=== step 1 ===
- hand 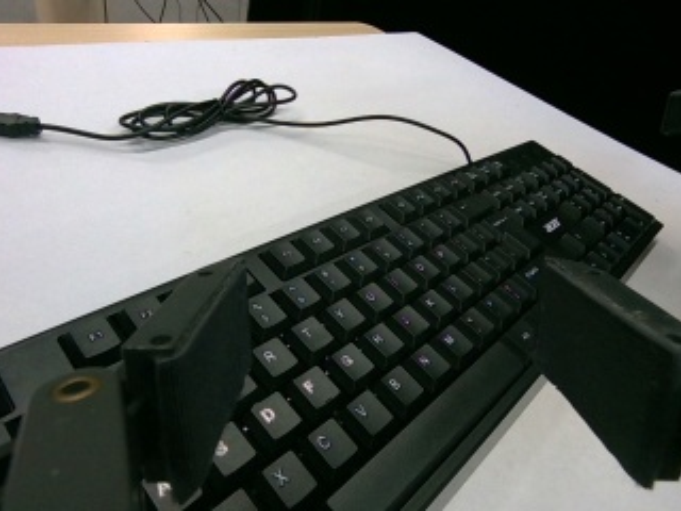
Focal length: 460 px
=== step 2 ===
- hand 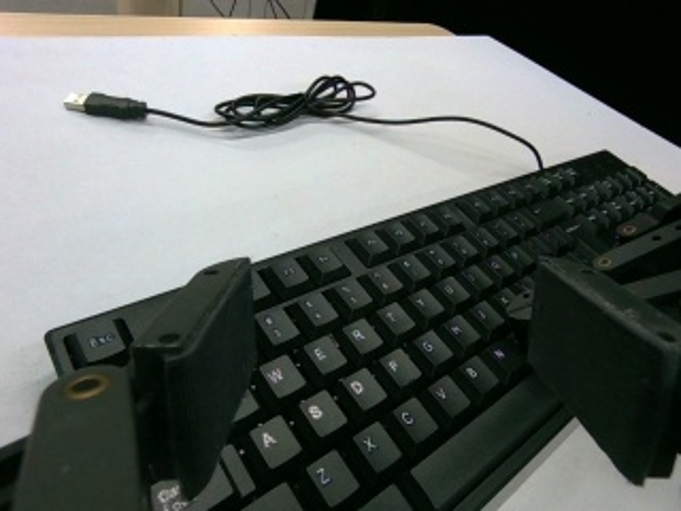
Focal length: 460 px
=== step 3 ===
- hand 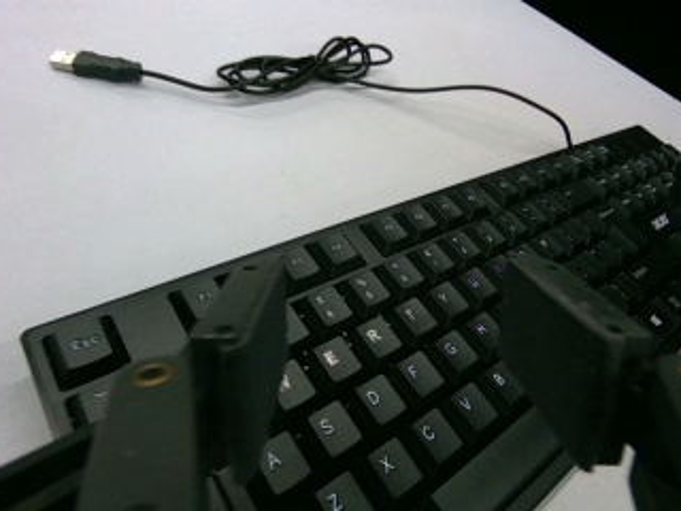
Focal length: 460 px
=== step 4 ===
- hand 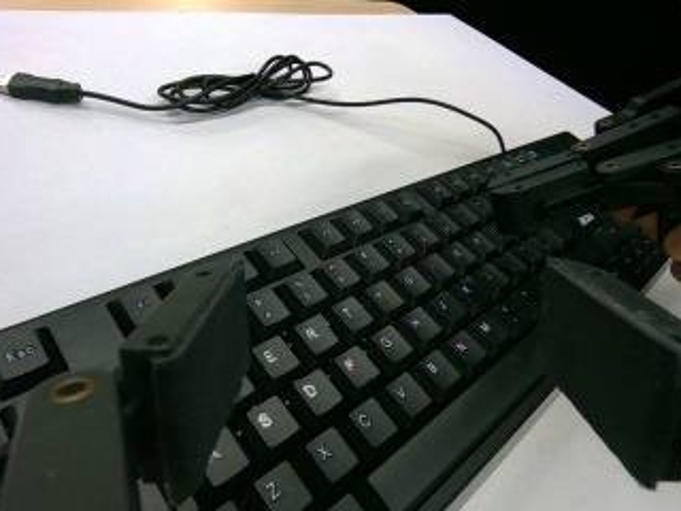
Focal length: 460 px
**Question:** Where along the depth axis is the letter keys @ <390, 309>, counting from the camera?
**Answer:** 8 in.

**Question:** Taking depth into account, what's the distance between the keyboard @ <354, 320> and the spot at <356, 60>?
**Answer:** 12 in.

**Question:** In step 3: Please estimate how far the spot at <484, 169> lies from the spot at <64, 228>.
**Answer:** 9 in.

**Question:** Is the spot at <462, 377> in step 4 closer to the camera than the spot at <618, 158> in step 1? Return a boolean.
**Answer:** True

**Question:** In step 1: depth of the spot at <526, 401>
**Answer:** 8 in.

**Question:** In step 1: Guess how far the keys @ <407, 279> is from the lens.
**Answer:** 9 in.

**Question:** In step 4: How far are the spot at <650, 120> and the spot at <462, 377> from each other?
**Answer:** 5 in.

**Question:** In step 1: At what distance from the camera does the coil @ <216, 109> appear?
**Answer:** 12 in.

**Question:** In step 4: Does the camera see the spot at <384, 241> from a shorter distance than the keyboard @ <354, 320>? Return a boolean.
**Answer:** False

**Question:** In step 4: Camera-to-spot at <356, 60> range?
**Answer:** 17 in.

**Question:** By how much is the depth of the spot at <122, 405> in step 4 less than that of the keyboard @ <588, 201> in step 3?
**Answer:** 8 in.

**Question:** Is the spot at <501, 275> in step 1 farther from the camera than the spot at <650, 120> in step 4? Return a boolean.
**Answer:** True

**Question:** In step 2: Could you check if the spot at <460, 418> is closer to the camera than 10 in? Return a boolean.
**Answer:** True

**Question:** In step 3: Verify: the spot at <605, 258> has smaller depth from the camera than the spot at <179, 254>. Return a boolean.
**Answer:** False

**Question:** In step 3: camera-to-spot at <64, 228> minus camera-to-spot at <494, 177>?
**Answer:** -3 in.

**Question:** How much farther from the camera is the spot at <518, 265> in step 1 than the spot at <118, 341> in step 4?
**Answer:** 4 in.

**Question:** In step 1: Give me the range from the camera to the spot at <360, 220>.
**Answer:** 10 in.

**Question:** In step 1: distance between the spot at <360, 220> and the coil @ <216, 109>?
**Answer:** 5 in.

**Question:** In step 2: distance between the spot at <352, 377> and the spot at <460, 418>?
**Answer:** 2 in.

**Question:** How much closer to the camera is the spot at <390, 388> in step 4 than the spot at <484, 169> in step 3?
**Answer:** 5 in.

